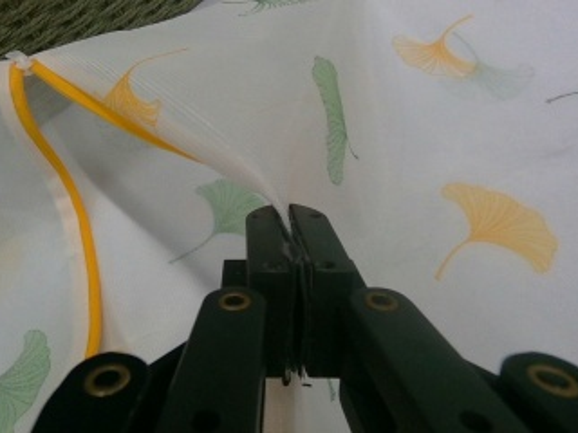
Give me the range from the camera to the spot at pixel (282,359). In inches, please. Round it. Return JSON.
Answer: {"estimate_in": 3}
If I'm looking through this camera, how far away is the spot at pixel (89,130) in inches? Round it. Return JSON.
Answer: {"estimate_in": 10}
Could you estimate how far the spot at pixel (488,249) is from the camera in inches? Round it. Return JSON.
Answer: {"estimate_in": 8}
Judging from the image, how far is the spot at pixel (53,188) from the spot at pixel (336,71) in inches? Round it. Return JSON.
Answer: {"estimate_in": 7}
How far does the spot at pixel (336,71) lie from the point of view of this shot in inches? Round it. Return JSON.
Answer: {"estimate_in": 10}
Guess how far the spot at pixel (53,188) is from the lens. In inches, please. Round it. Return JSON.
Answer: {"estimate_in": 9}
Give the 3D distance separating the spot at pixel (559,56) and the spot at pixel (282,359). In inches, please. Round it. Return JSON.
Answer: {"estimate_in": 10}
